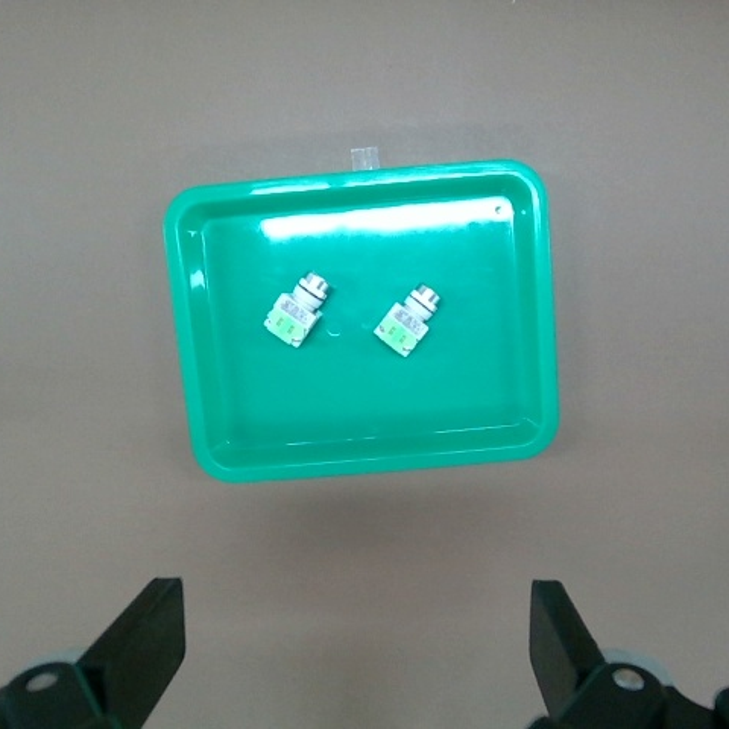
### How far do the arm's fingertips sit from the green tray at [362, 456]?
approx 37.8 centimetres

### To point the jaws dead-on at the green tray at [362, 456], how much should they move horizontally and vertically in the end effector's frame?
left: 2.2 centimetres, then down: 4.9 centimetres

